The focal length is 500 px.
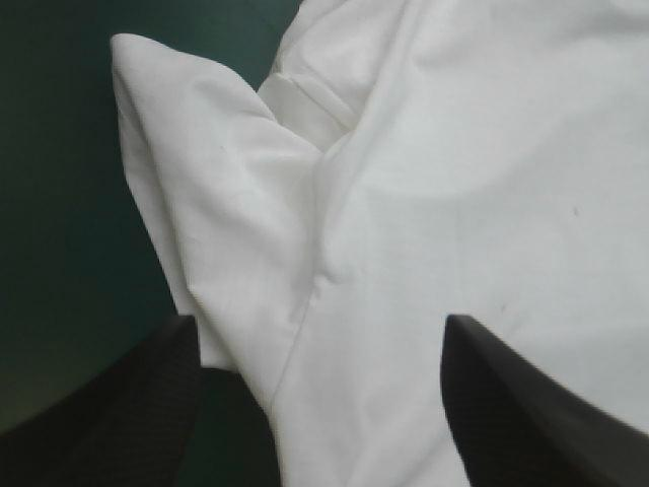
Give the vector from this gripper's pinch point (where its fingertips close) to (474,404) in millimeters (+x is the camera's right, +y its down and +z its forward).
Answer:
(29, 5, -21)

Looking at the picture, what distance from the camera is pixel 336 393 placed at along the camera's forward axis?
8.62 inches

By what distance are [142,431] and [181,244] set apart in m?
0.156

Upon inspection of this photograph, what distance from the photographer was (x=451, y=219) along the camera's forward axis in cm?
27.7

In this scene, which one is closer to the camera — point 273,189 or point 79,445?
point 79,445

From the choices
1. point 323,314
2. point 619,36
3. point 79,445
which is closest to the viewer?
point 79,445

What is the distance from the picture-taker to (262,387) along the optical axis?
208mm

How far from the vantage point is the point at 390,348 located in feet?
0.833

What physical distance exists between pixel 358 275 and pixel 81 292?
13.6 cm

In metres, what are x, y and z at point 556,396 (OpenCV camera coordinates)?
(0.038, 0.029, 0.082)

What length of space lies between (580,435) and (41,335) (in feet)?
0.794

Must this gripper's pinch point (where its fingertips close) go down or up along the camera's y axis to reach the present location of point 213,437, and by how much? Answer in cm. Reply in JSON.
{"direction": "down", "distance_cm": 7.3}

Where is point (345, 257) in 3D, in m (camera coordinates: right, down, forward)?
(0.012, 0.019, 0.248)

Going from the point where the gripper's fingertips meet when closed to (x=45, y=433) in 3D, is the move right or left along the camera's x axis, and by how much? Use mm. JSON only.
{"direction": "left", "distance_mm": 40}

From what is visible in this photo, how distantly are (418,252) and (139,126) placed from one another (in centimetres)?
15.9

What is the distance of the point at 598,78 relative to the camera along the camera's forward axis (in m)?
0.307

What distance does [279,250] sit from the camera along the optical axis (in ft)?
0.776

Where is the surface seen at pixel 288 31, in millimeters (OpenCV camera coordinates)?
(-18, -107, 288)

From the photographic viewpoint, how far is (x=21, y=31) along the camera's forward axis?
0.892 ft

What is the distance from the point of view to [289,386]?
0.208 metres

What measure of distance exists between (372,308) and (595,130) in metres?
0.173

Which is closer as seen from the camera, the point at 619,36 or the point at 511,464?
the point at 511,464

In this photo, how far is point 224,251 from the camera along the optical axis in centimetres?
23.4

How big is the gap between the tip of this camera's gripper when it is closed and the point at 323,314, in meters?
0.110

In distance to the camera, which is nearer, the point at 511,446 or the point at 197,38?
the point at 511,446

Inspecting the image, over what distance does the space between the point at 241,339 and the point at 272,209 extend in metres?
0.063

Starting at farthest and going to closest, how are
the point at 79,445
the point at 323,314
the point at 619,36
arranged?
the point at 619,36
the point at 323,314
the point at 79,445
